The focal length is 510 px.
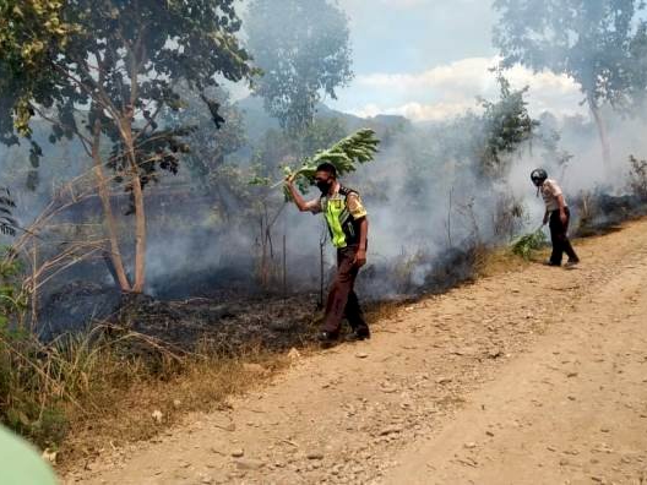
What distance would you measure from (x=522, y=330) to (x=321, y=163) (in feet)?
8.87

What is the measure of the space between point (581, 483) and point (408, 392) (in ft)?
4.88

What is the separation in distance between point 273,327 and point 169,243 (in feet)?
29.4

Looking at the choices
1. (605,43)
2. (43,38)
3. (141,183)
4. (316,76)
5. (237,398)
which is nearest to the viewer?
(237,398)

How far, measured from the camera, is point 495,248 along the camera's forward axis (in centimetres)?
914

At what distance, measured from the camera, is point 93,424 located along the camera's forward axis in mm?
3714

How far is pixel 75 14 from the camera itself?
6900 mm

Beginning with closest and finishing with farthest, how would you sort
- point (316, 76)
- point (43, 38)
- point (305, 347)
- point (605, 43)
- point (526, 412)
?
point (526, 412)
point (305, 347)
point (43, 38)
point (605, 43)
point (316, 76)

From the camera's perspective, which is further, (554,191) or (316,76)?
(316,76)

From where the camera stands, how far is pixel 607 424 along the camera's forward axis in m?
3.23

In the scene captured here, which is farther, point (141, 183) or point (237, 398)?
point (141, 183)

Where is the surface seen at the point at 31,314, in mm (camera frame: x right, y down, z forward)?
(-2539, 624, 4563)

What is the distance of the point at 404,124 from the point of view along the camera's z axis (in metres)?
18.0

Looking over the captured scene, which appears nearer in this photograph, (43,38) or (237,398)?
(237,398)

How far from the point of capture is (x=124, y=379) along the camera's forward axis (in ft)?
14.3

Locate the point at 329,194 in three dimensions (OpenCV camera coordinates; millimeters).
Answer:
(59, -491, 5179)

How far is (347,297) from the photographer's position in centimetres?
511

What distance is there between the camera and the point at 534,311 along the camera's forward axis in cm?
569

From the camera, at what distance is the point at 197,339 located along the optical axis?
5813mm

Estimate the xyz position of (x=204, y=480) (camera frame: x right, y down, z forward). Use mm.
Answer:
(-703, 1408, 3049)

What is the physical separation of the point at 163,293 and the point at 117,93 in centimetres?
379

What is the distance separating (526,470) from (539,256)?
6472mm

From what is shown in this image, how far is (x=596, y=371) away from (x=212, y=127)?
2334 centimetres
